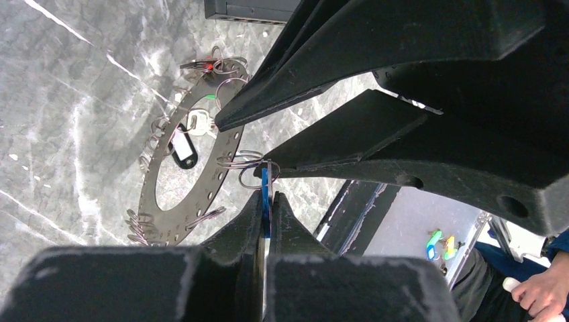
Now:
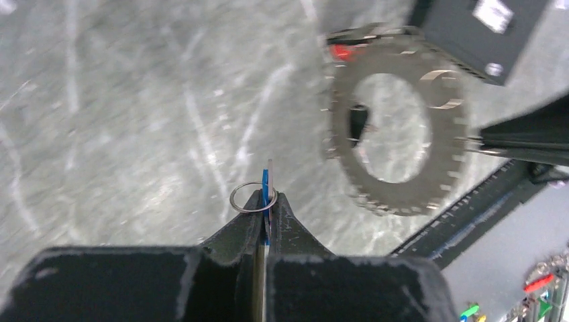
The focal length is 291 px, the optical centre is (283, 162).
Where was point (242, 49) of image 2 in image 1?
[15, 103]
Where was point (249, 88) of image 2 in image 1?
[50, 139]
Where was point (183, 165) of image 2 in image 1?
[17, 242]
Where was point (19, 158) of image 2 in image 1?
out of view
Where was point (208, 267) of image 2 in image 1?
on the gripper
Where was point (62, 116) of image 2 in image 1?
out of view
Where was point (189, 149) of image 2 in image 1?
[14, 224]
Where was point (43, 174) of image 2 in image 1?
out of view
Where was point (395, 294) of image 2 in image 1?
on the gripper
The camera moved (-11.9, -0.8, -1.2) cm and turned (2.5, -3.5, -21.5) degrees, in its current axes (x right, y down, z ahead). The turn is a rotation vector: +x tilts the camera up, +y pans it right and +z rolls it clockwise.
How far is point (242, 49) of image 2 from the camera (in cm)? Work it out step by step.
In image 1: (15, 103)
Lens distortion: small
With the camera's turn undone = (15, 103) rotated by (-2.5, 3.5, 21.5) degrees = (84, 34)
Parallax in x = 84 - 242 = -158 px
Pixels from centre = 84 - 283 = -199 px
Depth = (focal length * move right - pixels from centre * move ahead) / parallax = (291 * (-11.9) - (-199) * (-1.2)) / (-158) = (-3462.9 - 238.8) / (-158) = -3701.7 / (-158) = 23.4 cm
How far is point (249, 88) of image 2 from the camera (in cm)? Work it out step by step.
In image 1: (50, 139)
Lens distortion: small
With the camera's turn undone = (50, 139) rotated by (-2.5, 3.5, 21.5) degrees = (100, 76)
Parallax in x = 100 - 249 = -149 px
Pixels from centre = 100 - 283 = -183 px
Depth = (focal length * move right - pixels from centre * move ahead) / parallax = (291 * (-11.9) - (-183) * (-1.2)) / (-149) = (-3462.9 - 219.6) / (-149) = -3682.5 / (-149) = 24.7 cm
